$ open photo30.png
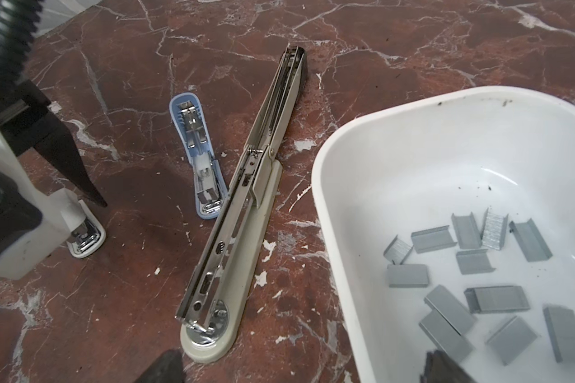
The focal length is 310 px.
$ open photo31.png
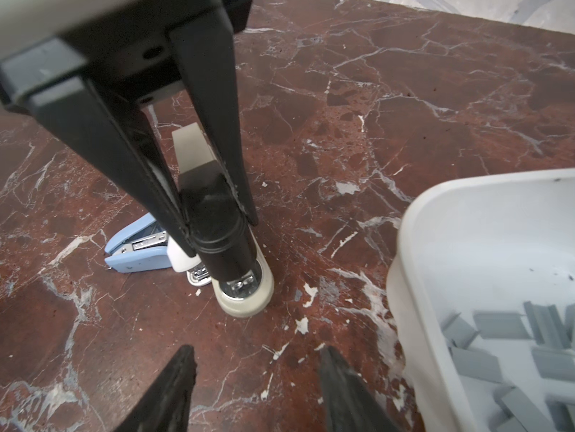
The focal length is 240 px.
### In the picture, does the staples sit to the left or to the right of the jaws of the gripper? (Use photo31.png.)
right

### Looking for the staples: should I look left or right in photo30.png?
right

